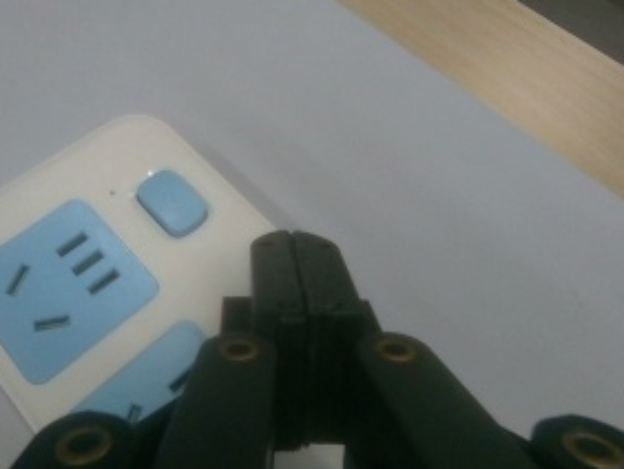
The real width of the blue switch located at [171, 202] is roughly 0.5 in.
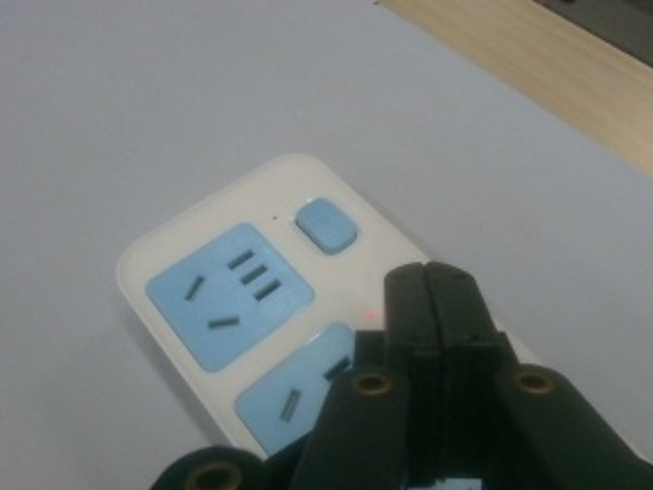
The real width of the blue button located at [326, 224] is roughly 0.5 in.
